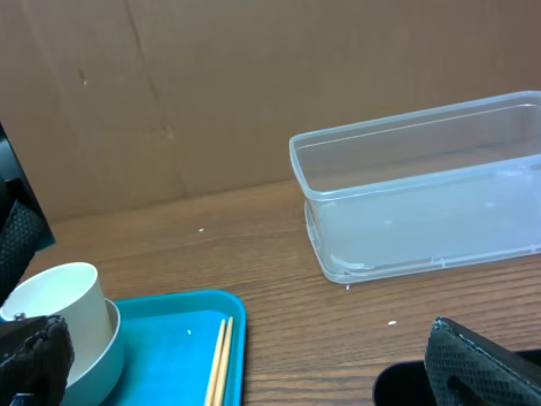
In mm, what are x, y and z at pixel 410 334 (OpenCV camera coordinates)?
(114, 107, 313)

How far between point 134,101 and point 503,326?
537mm

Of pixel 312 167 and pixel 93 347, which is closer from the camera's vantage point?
pixel 93 347

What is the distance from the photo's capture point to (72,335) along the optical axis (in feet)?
0.891

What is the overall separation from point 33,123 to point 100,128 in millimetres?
110

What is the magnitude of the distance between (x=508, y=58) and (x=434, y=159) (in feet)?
0.658

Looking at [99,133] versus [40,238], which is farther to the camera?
[99,133]

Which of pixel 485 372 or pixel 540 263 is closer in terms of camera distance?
pixel 485 372

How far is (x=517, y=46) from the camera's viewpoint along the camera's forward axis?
546mm

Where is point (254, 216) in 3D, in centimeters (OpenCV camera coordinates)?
(-2.4, 2.0, 54.3)

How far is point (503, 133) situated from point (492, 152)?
0.026m

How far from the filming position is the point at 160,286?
430 millimetres

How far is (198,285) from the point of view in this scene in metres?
0.420

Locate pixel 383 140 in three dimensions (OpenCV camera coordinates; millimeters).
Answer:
(144, -80, 487)

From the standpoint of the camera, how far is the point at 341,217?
0.343 metres

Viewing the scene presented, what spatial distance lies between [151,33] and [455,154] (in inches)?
17.79

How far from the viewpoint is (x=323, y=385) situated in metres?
0.284

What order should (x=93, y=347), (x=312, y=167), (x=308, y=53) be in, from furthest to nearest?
(x=308, y=53) → (x=312, y=167) → (x=93, y=347)

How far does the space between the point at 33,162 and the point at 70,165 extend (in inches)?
2.51

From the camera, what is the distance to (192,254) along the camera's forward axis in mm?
479

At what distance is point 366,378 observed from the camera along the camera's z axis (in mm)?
283

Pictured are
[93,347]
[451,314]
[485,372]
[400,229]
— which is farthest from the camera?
[400,229]

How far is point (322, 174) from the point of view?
1.635 feet
